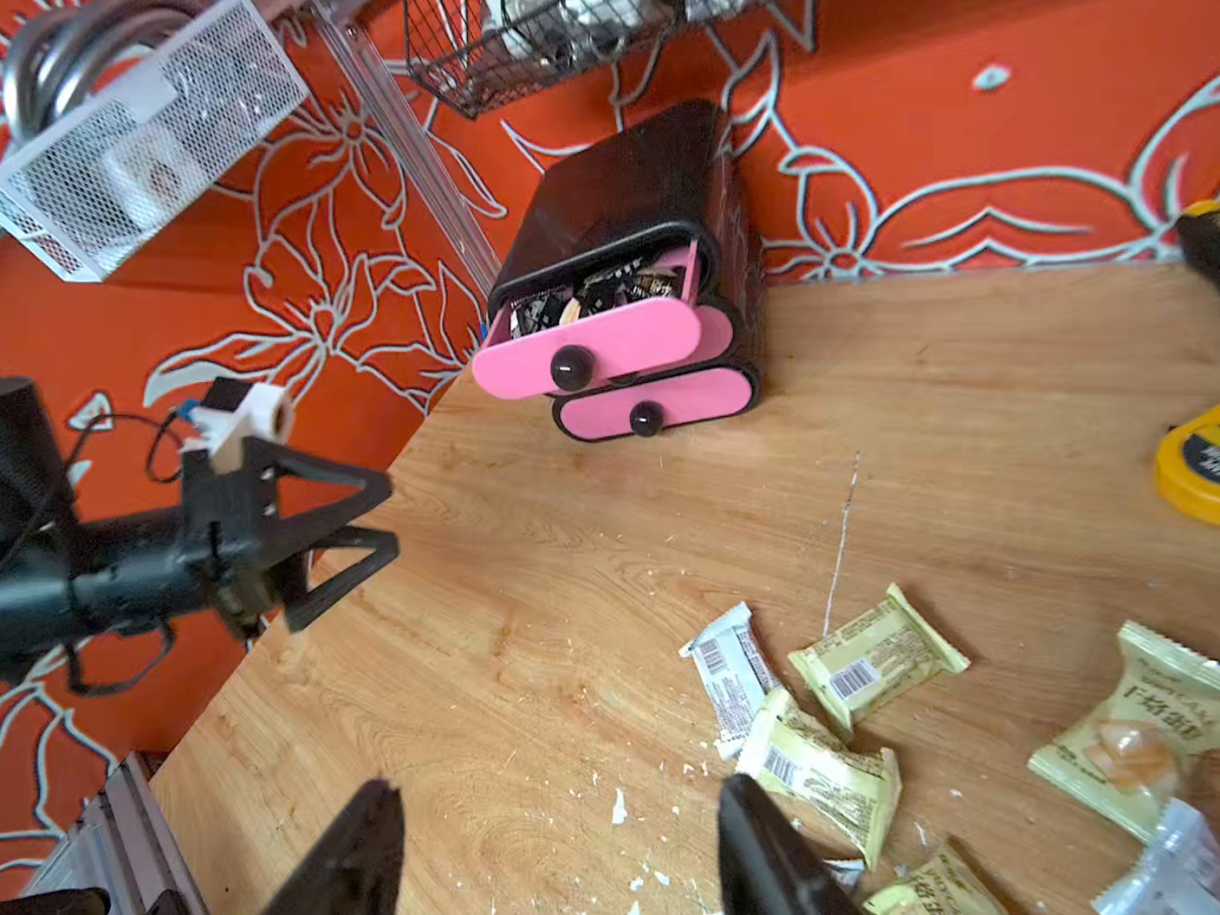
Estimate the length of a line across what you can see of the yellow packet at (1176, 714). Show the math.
Physical size ≈ 7.9 cm
Opposite edges: (1106, 815), (1214, 660)
Size in pixels = √((1214 − 1106)² + (815 − 660)²) = 189 px
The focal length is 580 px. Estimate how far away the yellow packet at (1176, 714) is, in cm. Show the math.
Depth = focal length × physical size ÷ size in pixels = 580 × 7.9 ÷ 189 = 24.2 cm
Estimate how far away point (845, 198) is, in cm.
52.9
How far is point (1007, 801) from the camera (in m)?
0.282
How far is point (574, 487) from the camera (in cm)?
56.6
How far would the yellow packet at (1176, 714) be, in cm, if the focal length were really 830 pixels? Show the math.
Depth = focal length × physical size ÷ size in pixels = 830 × 7.9 ÷ 189 = 34.7 cm
